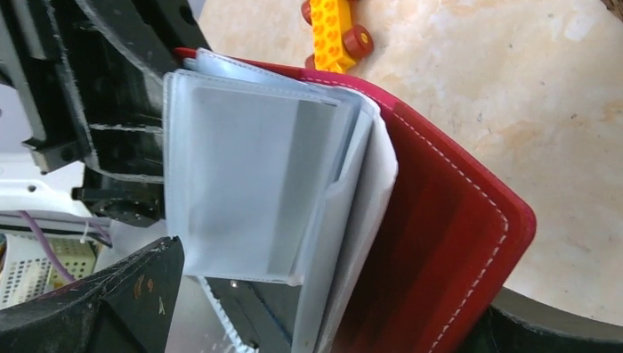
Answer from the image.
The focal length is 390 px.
Q1. Please tell me the depth of the point at x=296, y=227 as seen from the camera.
A1. approximately 147 mm

Q2. Give the depth of the point at x=425, y=285 relative to the camera.
A2. approximately 94 mm

Q3. Find the distance between the point at x=97, y=340 and the camera.
A3. approximately 82 mm

Q4. How far is the point at x=391, y=255 from me, looking through this camera?
A4. approximately 108 mm

Q5. Tell me how far it is between the point at x=296, y=227 and the point at x=97, y=340.
A5. approximately 79 mm

Q6. What's the distance to the point at x=340, y=5 from the camera position?
A6. approximately 351 mm

Q7. does the point at x=541, y=135 exceed 200 mm in distance from the camera
Write 1 for yes and 0 for no.
A7. 1

